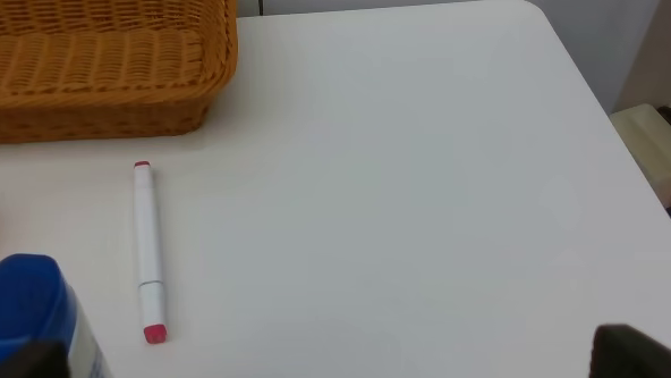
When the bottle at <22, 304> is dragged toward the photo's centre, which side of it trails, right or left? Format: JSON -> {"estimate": "left"}
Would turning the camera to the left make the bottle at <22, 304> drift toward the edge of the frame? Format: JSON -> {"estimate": "no"}
